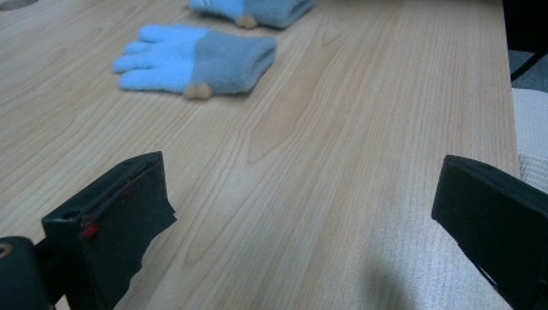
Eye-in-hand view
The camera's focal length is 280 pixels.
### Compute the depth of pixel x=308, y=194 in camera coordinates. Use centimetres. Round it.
14

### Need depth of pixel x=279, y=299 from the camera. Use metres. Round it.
0.11

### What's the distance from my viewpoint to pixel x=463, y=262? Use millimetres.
113

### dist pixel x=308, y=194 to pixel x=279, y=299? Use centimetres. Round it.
5

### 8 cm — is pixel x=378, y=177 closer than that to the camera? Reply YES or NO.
NO

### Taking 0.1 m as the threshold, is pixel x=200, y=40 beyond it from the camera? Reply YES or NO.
YES

